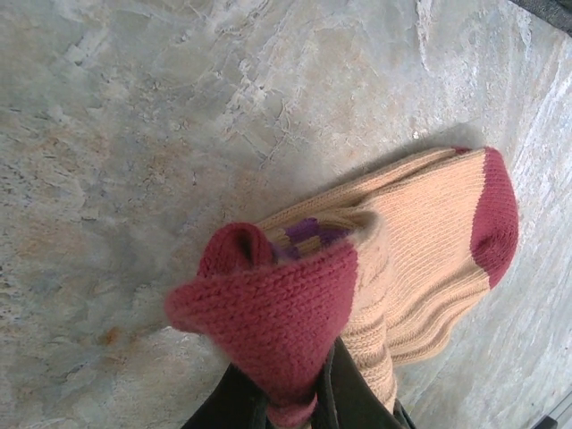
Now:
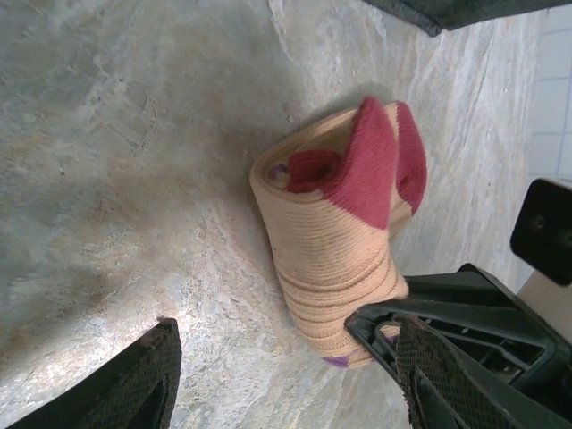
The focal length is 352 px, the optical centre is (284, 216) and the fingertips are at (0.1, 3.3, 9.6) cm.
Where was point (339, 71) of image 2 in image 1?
[473, 83]
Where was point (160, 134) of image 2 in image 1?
[289, 146]
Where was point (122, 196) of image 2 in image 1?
[244, 209]
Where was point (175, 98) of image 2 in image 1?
[309, 109]
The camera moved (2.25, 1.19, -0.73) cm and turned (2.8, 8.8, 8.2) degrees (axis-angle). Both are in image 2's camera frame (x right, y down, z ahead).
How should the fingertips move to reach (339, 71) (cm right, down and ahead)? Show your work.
In image 1: (473, 83)
Lens distortion: small
Corrected for the turn = (473, 83) rotated by (-2.8, -8.8, -8.2) degrees = (388, 90)
Parallax in x = 388 - 339 = 49 px
Pixels from centre = 388 - 284 = 104 px
Depth = (focal length · move right - pixels from centre · move ahead) / parallax = (352 · 2.25 - 104 · (-0.73)) / 49 = (792 - (-75.92)) / 49 = 867.92 / 49 = 17.7 cm
Right of the camera = (x - centre x) · depth / focal length = (339 - 284) · 17.7 / 352 = 2.8 cm
Down from the camera = (y - centre y) · depth / focal length = (71 - 216) · 17.7 / 352 = -7.3 cm
From the fingertips = (right, down, depth) - fingertips = (2.8, -7.3, 17.7) - (0.1, 3.3, 9.6) = (2.7, -10.6, 8.1) cm
Would the fingertips close on that exact spot? no
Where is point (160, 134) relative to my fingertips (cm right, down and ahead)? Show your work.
In image 1: (289, 146)
Lens distortion: small
Corrected for the turn = (289, 146) rotated by (-2.8, -8.8, -8.2) degrees = (226, 167)
Parallax in x = 226 - 160 = 66 px
Pixels from centre = 226 - 284 = -58 px
Depth = (focal length · move right - pixels from centre · move ahead) / parallax = (352 · 2.25 - (-58) · (-0.73)) / 66 = (792 - 42.34) / 66 = 749.66 / 66 = 11.4 cm
Right of the camera = (x - centre x) · depth / focal length = (160 - 284) · 11.4 / 352 = -4.0 cm
Down from the camera = (y - centre y) · depth / focal length = (134 - 216) · 11.4 / 352 = -2.7 cm
From the fingertips = (right, down, depth) - fingertips = (-4.0, -2.7, 11.4) - (0.1, 3.3, 9.6) = (-4.1, -6.0, 1.8) cm
Would the fingertips close on that exact spot? no
